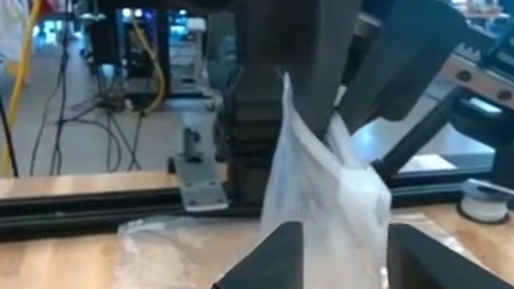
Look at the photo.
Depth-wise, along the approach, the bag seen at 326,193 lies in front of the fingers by 1.3 inches.
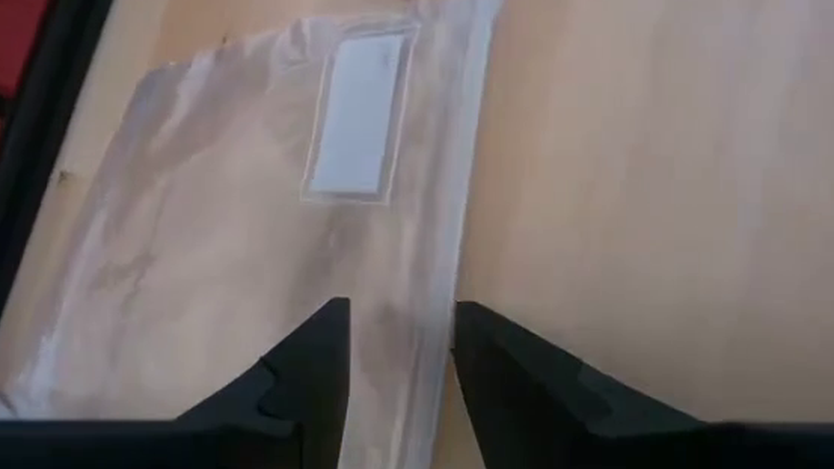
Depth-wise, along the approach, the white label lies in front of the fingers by 1.3 inches.
